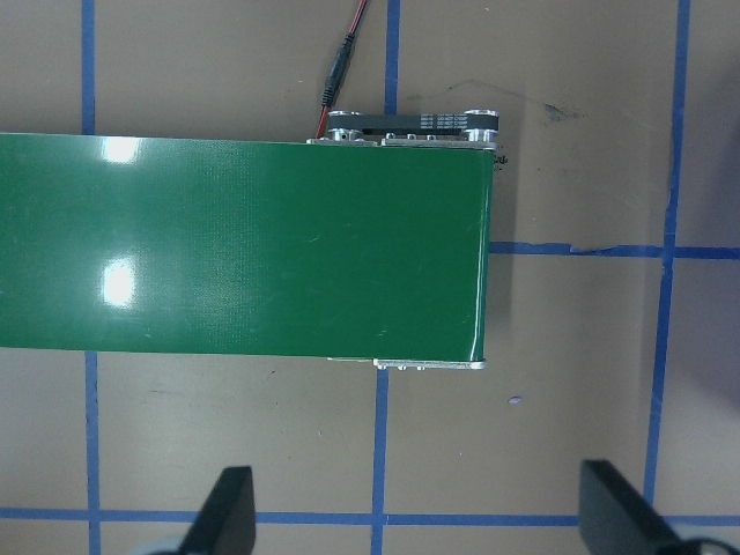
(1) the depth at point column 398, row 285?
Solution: 37.9 cm.
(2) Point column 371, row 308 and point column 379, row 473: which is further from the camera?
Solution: Point column 379, row 473.
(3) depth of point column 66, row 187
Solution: 36.6 cm.
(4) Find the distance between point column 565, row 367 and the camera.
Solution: 45.6 cm.
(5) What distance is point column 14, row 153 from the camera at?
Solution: 36.2 cm.
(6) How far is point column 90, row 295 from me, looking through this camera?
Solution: 37.4 cm.
